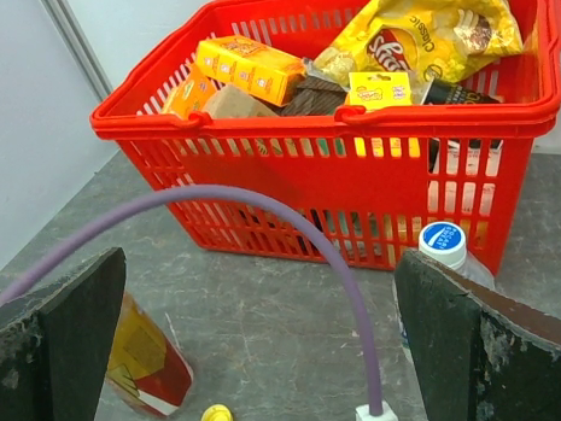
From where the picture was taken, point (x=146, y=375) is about 45 centimetres away.
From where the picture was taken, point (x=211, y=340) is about 55 centimetres away.
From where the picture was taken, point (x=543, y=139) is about 66 centimetres away.
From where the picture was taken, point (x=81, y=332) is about 11 centimetres away.
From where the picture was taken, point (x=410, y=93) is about 53 centimetres away.
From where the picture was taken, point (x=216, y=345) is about 54 centimetres away.
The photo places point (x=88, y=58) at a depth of 91 centimetres.
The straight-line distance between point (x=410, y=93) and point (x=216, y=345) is 36 centimetres.
